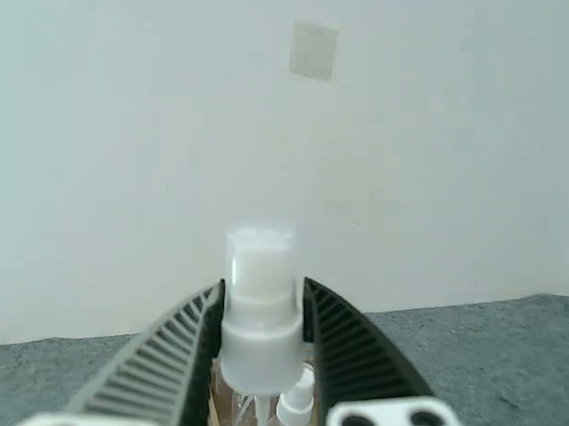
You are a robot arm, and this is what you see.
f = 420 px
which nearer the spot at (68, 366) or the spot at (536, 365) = the spot at (68, 366)
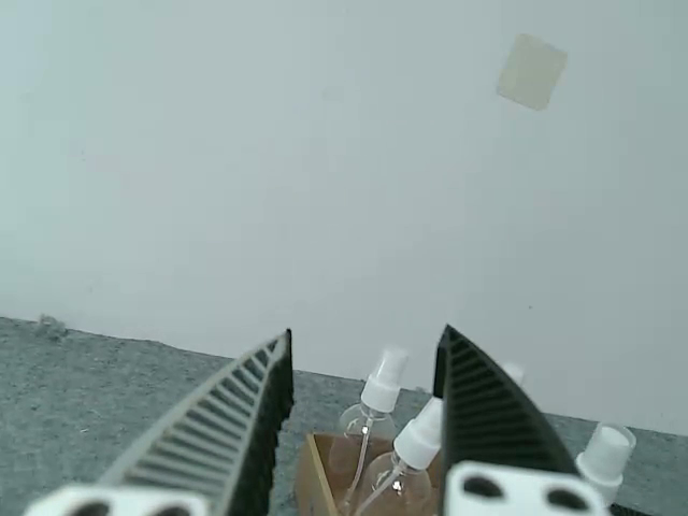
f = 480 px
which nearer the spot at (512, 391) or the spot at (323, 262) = the spot at (512, 391)
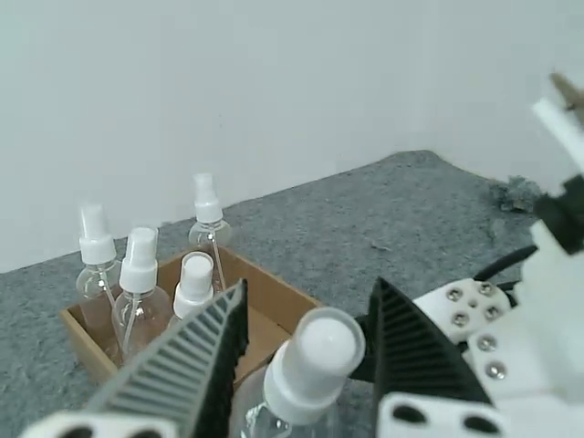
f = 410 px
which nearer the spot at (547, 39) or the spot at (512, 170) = the spot at (547, 39)
